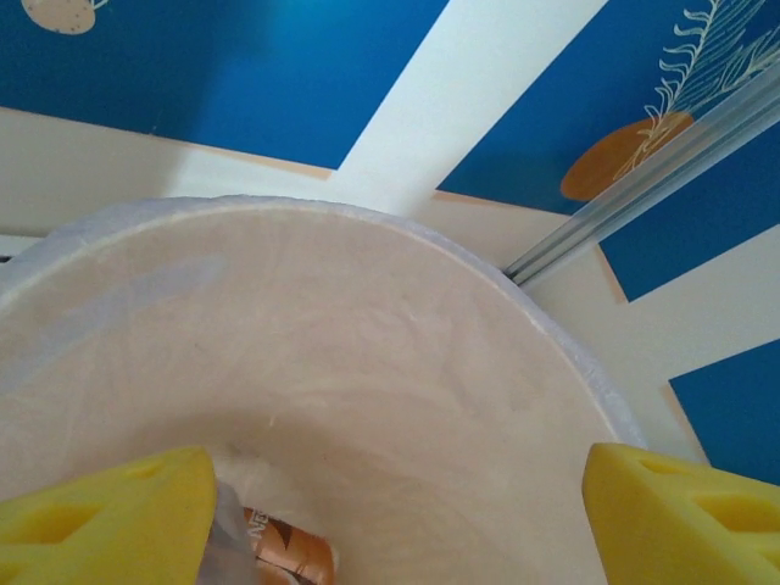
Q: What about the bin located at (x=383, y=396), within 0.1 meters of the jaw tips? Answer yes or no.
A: No.
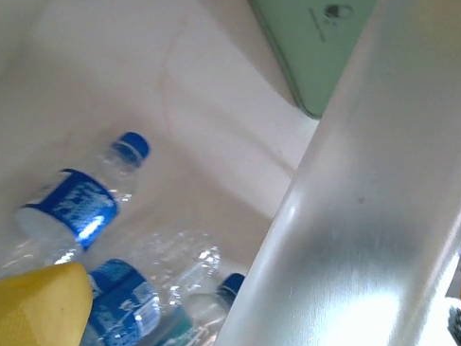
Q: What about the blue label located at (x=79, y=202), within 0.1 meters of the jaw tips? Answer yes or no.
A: No.
